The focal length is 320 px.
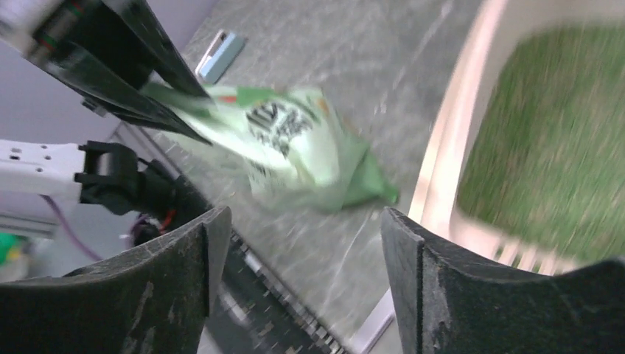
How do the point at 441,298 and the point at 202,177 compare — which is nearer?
the point at 441,298

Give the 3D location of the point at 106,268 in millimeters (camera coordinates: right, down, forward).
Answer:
(-54, 24, 81)

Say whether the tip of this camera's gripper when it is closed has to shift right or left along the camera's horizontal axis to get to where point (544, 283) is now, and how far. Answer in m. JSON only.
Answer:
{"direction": "right", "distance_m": 0.037}

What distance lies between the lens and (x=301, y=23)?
1.802 ft

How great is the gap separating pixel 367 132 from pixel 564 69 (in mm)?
217

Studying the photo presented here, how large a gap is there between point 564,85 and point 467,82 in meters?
0.151

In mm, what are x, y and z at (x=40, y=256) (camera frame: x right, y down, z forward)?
(-603, 175, 685)

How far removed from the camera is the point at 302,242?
1.336 feet

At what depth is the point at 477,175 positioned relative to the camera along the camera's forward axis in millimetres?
326

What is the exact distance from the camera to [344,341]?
0.344m

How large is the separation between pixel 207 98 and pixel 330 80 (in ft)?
0.837

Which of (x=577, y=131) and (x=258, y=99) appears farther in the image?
(x=577, y=131)

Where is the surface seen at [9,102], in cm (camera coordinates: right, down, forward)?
(-54.9, -12.9, 56.3)

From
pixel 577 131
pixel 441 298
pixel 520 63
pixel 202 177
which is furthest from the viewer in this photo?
pixel 202 177

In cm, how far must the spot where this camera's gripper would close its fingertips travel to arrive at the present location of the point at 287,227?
28.2

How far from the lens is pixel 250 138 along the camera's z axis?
0.813 ft

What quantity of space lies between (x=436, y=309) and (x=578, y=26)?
40.0 centimetres

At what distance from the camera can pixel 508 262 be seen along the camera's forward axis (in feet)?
0.741

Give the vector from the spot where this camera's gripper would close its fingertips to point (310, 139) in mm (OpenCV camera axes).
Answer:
(0, -46, 98)

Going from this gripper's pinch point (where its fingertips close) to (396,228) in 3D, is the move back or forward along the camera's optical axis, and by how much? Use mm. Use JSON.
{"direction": "back", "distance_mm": 34}

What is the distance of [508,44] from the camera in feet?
1.145

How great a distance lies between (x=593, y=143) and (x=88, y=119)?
0.831 meters

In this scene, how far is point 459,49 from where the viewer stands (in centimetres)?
39.7

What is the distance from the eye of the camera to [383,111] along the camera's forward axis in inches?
16.42

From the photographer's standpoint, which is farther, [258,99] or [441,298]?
[258,99]

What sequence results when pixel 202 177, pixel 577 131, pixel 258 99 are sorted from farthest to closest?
pixel 202 177 → pixel 577 131 → pixel 258 99

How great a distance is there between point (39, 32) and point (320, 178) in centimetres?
19.2
